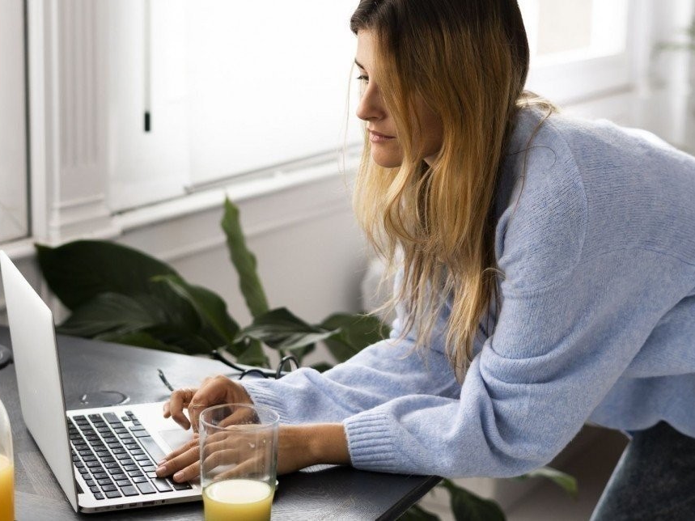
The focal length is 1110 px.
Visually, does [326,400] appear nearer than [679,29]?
Yes

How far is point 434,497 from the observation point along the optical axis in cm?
269

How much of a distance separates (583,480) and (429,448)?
191 centimetres

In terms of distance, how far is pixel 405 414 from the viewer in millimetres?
1298

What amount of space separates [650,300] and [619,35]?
9.62 feet

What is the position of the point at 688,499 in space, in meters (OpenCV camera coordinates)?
(0.54, 0.38, 1.74)

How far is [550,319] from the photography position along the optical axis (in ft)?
4.01

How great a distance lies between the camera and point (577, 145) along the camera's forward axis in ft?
4.22

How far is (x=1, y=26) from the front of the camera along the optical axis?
1.84 metres

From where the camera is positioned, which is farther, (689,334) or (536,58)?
(536,58)

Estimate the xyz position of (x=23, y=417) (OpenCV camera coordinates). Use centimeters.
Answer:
(-39, 19, 135)

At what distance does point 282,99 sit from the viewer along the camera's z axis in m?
2.58

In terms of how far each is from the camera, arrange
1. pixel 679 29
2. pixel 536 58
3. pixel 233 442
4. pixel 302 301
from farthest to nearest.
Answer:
pixel 679 29
pixel 536 58
pixel 302 301
pixel 233 442

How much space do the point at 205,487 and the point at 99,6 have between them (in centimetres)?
116

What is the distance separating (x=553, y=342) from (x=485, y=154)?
0.24m

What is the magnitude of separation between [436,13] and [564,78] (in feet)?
8.27

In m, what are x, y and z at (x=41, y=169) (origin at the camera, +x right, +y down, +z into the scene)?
(-0.53, -0.16, 1.92)

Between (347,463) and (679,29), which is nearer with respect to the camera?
(347,463)

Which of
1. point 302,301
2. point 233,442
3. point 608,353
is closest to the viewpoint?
point 233,442

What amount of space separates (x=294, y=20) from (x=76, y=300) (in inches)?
37.5

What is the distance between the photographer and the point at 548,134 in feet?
4.24

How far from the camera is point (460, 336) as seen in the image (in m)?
1.37

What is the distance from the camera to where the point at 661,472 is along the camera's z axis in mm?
1759
